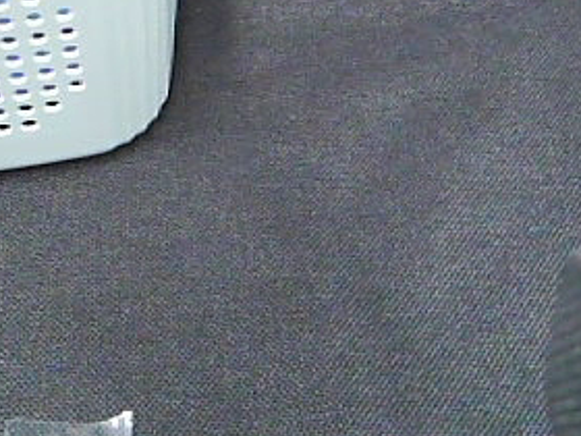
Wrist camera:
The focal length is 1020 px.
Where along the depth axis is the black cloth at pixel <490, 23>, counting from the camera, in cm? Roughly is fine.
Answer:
around 48 cm
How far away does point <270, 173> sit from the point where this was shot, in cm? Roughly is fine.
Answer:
around 43 cm
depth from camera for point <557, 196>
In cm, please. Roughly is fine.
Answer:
around 43 cm
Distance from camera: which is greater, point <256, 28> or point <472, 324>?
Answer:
point <256, 28>
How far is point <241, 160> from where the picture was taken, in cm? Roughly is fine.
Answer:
around 43 cm
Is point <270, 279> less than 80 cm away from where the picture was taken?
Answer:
yes
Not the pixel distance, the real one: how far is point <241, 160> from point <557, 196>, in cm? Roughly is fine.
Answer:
around 13 cm
